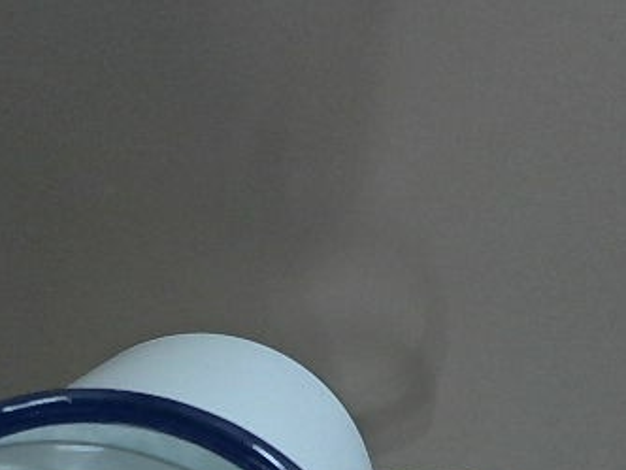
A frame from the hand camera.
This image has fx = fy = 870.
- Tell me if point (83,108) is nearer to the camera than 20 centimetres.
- no
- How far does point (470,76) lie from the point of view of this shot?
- approx. 24.1 centimetres
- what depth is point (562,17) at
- approx. 23.8 centimetres
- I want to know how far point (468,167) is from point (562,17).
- approx. 4.6 centimetres
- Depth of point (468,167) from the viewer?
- approx. 24.3 centimetres
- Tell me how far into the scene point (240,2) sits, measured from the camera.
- approx. 24.5 centimetres
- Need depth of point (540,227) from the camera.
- approx. 24.2 centimetres
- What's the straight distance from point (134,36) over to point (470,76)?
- approx. 9.4 centimetres
